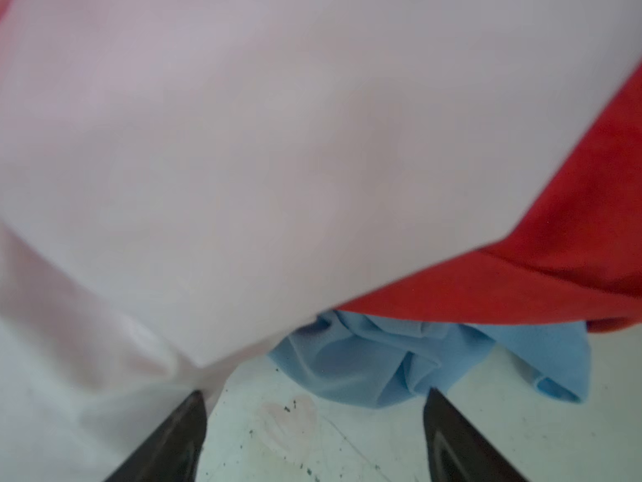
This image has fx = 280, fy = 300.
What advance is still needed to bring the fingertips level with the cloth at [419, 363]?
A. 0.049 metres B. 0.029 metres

B.

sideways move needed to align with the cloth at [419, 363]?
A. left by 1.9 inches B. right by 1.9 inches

B.

